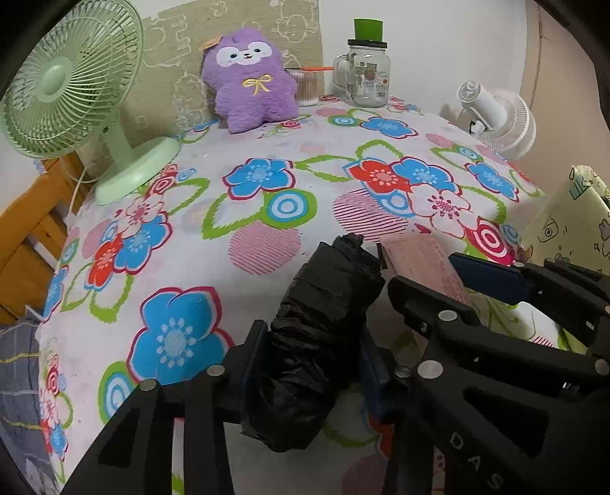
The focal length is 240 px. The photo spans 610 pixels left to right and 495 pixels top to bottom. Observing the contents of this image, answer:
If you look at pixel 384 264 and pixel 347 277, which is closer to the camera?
pixel 347 277

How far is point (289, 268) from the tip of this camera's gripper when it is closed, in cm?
4.2

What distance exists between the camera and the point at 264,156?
0.820ft

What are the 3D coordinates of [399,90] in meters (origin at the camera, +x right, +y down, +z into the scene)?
(0.254, -0.484, 0.474)

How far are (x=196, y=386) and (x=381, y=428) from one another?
0.091 metres

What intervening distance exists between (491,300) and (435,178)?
145mm

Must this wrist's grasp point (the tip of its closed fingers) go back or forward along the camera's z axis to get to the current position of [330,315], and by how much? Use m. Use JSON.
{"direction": "back", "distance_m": 0.035}

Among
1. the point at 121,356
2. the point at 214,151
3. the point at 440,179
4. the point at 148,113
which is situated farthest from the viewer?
the point at 148,113

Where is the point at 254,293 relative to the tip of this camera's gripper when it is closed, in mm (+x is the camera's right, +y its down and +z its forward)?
(-34, -18, 15)

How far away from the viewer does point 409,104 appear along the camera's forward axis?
15.22 inches

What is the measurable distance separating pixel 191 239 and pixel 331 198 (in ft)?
0.405

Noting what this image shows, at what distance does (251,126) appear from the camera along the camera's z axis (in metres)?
0.305

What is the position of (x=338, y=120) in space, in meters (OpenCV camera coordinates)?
(0.048, -0.225, 0.310)

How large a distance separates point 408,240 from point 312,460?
136 mm

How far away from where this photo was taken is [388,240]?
13.7 centimetres

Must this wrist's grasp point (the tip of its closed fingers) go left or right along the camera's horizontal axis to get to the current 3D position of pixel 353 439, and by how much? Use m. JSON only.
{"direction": "right", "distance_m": 0.023}

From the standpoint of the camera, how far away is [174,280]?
0.510 ft

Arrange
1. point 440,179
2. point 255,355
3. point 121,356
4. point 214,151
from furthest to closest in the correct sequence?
1. point 214,151
2. point 440,179
3. point 121,356
4. point 255,355

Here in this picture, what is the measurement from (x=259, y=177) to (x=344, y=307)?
178mm

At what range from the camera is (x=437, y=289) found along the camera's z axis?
0.112 meters

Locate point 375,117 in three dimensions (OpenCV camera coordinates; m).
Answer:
(0.112, -0.243, 0.318)

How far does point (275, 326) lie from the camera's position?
0.101m

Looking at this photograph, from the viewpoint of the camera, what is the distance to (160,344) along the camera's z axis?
4.96 inches

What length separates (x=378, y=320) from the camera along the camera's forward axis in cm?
12.9

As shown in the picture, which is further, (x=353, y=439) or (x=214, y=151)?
(x=214, y=151)

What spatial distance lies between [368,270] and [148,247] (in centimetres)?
19.0

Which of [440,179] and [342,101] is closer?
[440,179]
